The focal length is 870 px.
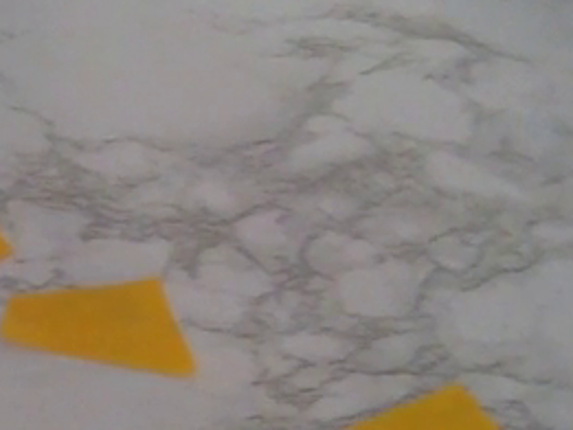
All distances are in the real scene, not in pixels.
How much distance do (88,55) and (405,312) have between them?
0.173 metres

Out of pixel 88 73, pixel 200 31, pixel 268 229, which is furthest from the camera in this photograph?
pixel 200 31

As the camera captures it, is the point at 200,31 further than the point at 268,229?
Yes

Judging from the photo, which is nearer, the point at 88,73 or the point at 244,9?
the point at 88,73

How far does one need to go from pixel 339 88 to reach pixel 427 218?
0.074m

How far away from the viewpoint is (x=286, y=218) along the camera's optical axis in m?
0.336

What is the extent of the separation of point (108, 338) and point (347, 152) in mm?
132

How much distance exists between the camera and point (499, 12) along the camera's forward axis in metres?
0.439

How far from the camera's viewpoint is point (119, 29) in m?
0.387

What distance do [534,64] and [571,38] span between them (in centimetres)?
3.0

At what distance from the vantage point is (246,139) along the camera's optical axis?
0.358 metres

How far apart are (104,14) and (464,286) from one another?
0.648 ft

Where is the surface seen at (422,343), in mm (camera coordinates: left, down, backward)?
(-47, 46, -312)

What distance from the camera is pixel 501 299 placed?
331mm

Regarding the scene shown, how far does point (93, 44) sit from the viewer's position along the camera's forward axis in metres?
0.378

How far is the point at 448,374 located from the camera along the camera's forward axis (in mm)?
306

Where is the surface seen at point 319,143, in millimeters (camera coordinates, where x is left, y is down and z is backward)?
(-12, -29, -364)

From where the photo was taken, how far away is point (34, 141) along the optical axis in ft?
1.105

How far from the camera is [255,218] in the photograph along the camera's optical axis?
1.094 ft

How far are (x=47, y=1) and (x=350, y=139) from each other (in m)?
0.151

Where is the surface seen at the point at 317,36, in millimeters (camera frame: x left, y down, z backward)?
(-12, -80, -406)

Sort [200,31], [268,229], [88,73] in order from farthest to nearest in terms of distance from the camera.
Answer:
[200,31] → [88,73] → [268,229]

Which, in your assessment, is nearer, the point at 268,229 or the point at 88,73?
the point at 268,229
